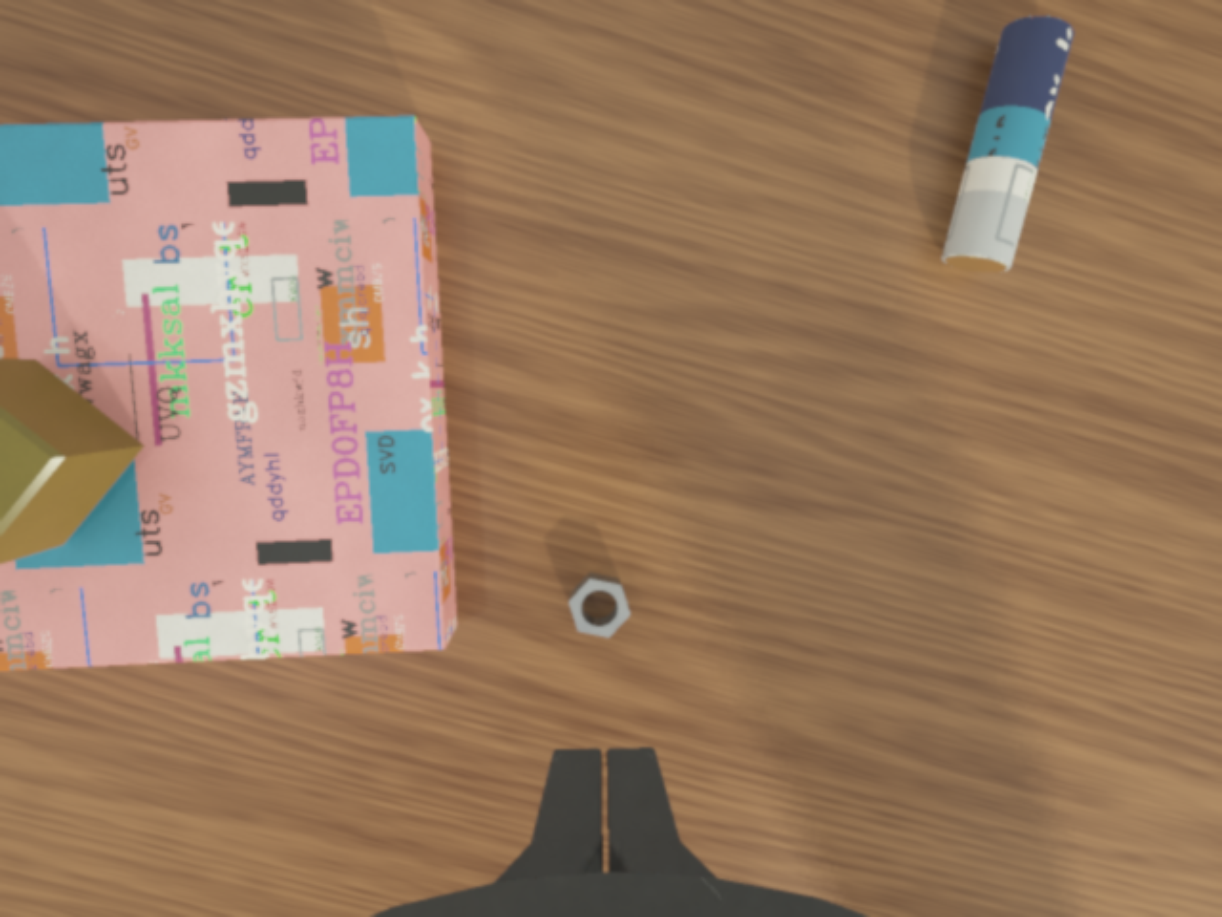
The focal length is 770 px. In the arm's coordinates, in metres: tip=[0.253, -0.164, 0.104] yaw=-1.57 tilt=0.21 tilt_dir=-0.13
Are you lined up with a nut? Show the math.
Nut: at (598, 623)
Spot straight below the gripper: (591, 587)
Offset right in the image: about 0.002 m
Offset up in the image: about -0.012 m
Image right, in the arm's axes = (cos(yaw), sin(yaw)) = (cos(-1.57), sin(-1.57)) = (0.001, -1.000)
Image up, in the arm's axes = (-sin(yaw), cos(yaw)) = (1.000, 0.001)
Move = offset right * image right + offset up * image up = 0.002 * (0.001, -1.000) + (-0.012) * (1.000, 0.001) = (-0.012, -0.002) m
New position = tip + move = (0.253, -0.164) + (-0.012, -0.002) = (0.241, -0.166) m
Distance to move = sqrt((-0.012)^2 + (-0.002)^2) = 0.012 m
Lined up (within 0.02 m)? 0.012 < 0.02, so yes
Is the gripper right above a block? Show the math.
Block: at (52, 459)
Spot straight below the gripper: (591, 587)
Offset right in the image: about -0.117 m
Offset up in the image: about 0.044 m
Image right, in the arm's axes = (cos(yaw), sin(yaw)) = (cos(-1.57), sin(-1.57)) = (0.001, -1.000)
Image up, in the arm's axes = (-sin(yaw), cos(yaw)) = (1.000, 0.001)
Move = offset right * image right + offset up * image up = -0.117 * (0.001, -1.000) + 0.044 * (1.000, 0.001) = (0.044, 0.117) m
New position = tip + move = (0.253, -0.164) + (0.044, 0.117) = (0.297, -0.047) m
Distance to move = sqrt(0.044^2 + 0.117^2) = 0.125 m
Lined up (within 0.02 m)? 0.125 >= 0.02, so no
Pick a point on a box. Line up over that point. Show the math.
Box: at (235, 386)
Spot straight below the gripper: (591, 587)
Offset right in the image: about -0.091 m
Offset up in the image: about 0.059 m
Image right, in the arm's axes = (cos(yaw), sin(yaw)) = (cos(-1.57), sin(-1.57)) = (0.001, -1.000)
Image up, in the arm's axes = (-sin(yaw), cos(yaw)) = (1.000, 0.001)
Move = offset right * image right + offset up * image up = -0.091 * (0.001, -1.000) + 0.059 * (1.000, 0.001) = (0.059, 0.091) m
New position = tip + move = (0.253, -0.164) + (0.059, 0.091) = (0.312, -0.073) m
Distance to move = sqrt(0.059^2 + 0.091^2) = 0.108 m
Lined up already (within 0.02 m)? 0.108 >= 0.02, so no
